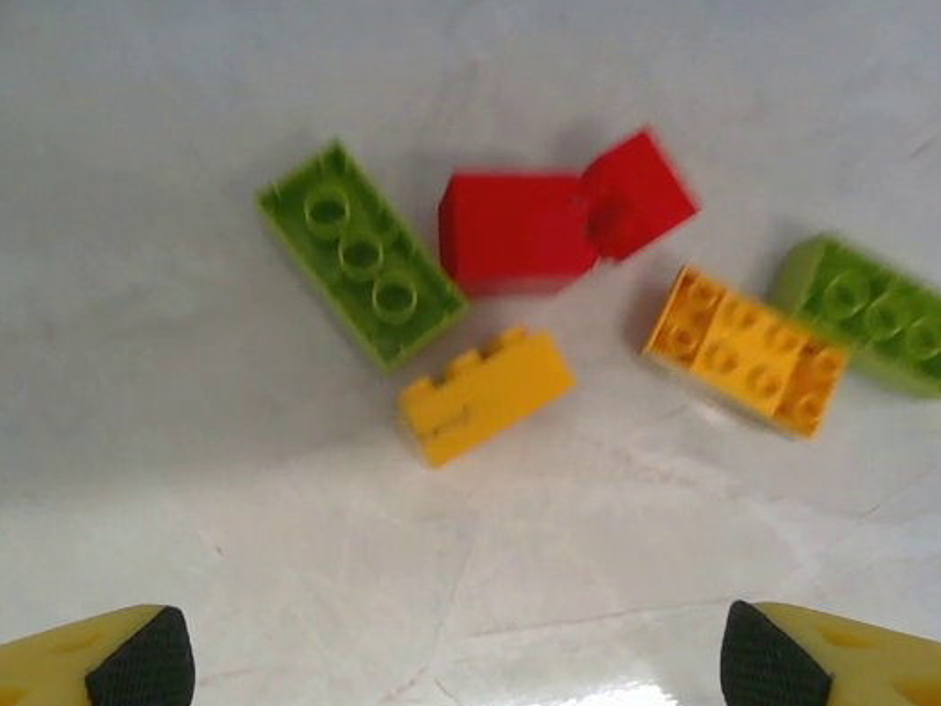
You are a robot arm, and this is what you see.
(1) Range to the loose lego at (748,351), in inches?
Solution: 8.9 in
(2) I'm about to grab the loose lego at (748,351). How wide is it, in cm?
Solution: 3.3 cm
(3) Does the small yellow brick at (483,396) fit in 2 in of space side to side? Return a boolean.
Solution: true
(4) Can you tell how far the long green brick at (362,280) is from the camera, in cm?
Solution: 20.9 cm
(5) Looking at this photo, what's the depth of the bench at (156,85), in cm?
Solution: 22.5 cm
